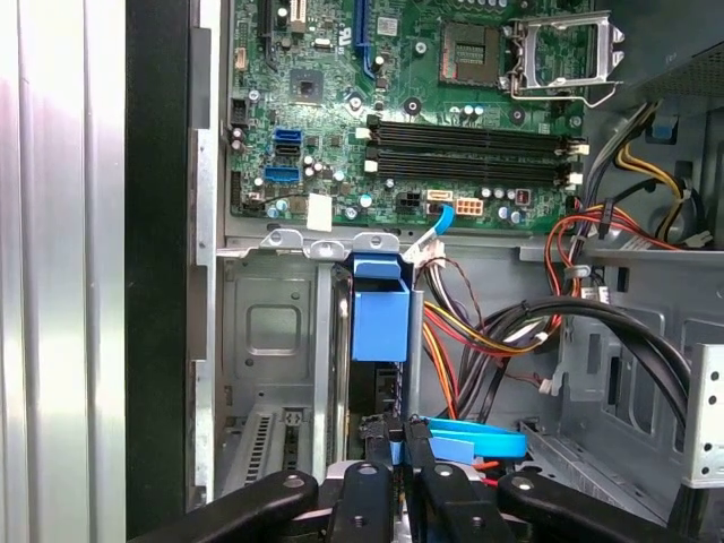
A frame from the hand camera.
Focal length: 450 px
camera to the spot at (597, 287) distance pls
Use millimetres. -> 289 millimeters
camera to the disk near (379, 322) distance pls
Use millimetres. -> 167 millimeters
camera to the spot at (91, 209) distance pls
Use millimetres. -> 298 millimeters
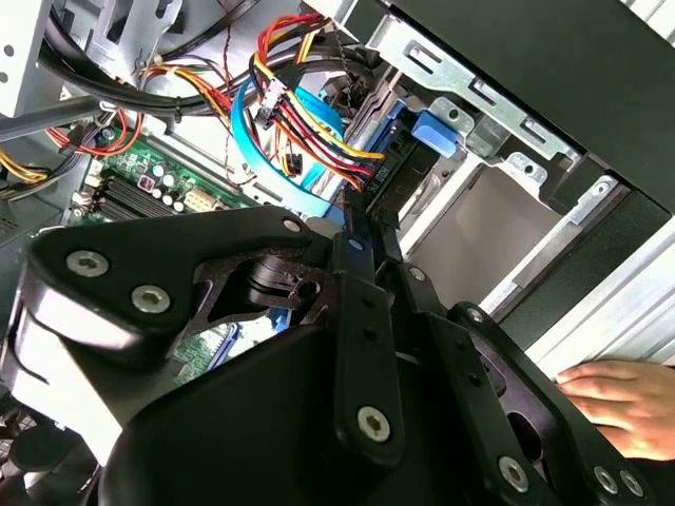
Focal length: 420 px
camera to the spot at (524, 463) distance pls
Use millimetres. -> 71 millimeters
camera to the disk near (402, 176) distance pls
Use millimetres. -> 164 millimeters
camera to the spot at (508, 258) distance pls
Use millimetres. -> 199 millimeters
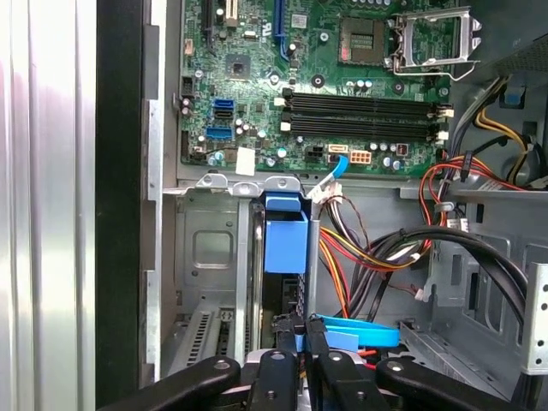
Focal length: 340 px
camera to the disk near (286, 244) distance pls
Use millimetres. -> 168 millimeters
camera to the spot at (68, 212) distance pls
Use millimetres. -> 309 millimeters
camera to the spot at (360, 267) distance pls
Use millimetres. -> 283 millimeters
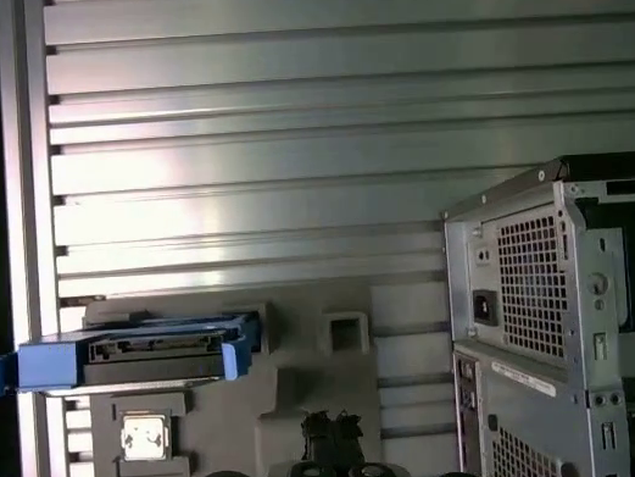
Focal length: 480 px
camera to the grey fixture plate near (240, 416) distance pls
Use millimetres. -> 354 millimeters
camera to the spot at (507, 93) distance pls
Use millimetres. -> 396 millimeters
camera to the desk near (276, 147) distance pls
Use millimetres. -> 383 millimeters
